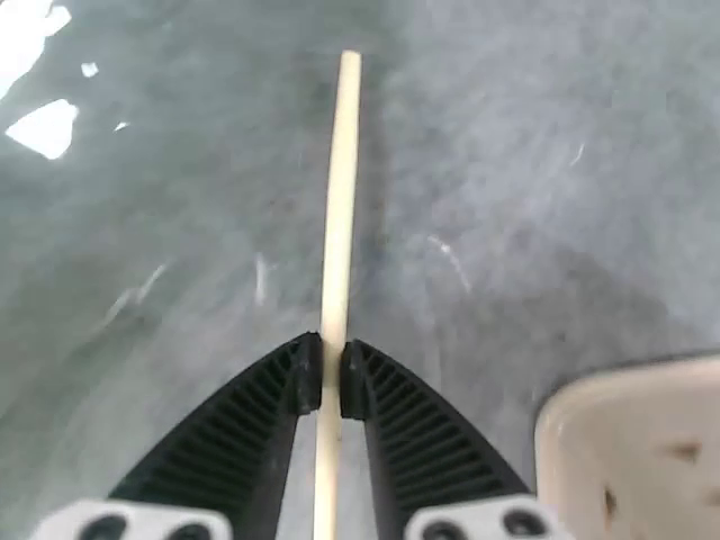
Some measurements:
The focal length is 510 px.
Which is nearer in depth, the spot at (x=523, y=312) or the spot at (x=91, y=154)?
The spot at (x=91, y=154) is closer.
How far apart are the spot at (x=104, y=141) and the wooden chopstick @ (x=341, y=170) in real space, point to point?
2.1 inches or so.
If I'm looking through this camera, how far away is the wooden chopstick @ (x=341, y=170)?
4.8 inches.
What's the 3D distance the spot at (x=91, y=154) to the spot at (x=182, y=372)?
It's about 2.3 inches.
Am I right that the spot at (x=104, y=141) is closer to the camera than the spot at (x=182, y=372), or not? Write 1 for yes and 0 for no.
1
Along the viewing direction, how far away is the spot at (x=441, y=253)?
Depth: 5.1 inches.
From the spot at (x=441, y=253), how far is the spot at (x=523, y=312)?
About 1.1 inches.
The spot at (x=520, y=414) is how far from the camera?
About 5.8 inches from the camera.
